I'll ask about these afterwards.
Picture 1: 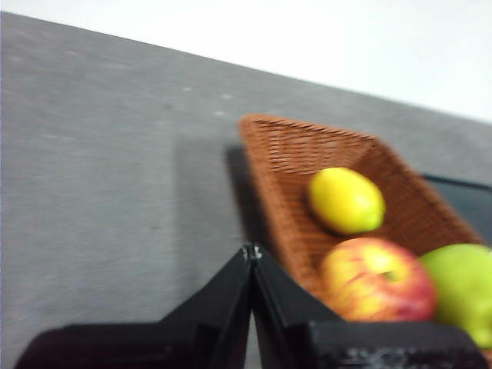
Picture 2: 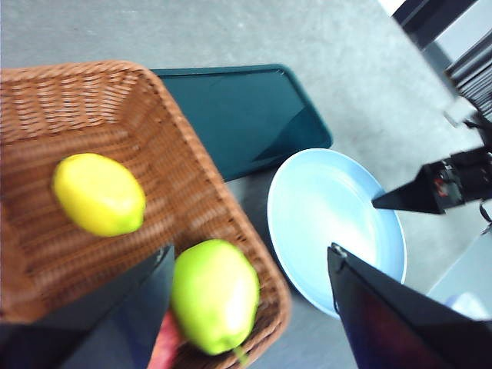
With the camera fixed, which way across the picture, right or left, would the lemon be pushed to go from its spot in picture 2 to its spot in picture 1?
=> right
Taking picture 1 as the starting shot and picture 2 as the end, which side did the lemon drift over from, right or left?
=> right
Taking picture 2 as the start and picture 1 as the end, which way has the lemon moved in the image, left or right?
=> right
